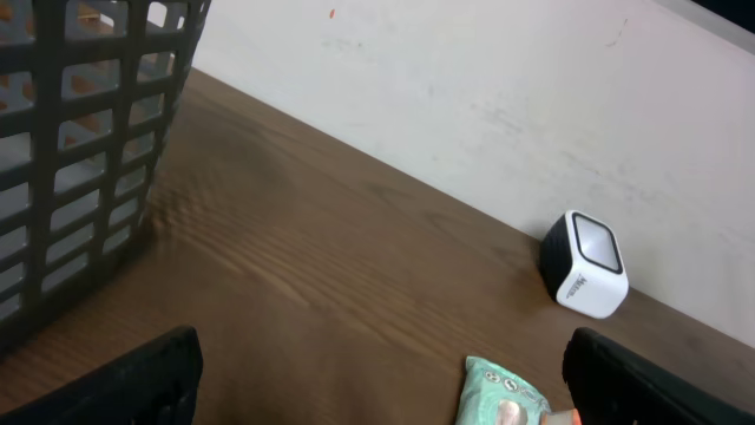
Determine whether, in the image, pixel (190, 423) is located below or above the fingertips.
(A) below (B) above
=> A
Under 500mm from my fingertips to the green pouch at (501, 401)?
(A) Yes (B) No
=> A
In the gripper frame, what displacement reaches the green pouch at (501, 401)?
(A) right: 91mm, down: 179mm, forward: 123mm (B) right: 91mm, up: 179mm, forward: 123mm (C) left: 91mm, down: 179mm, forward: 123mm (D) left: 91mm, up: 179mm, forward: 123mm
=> A
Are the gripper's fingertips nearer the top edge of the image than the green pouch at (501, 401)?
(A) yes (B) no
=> A
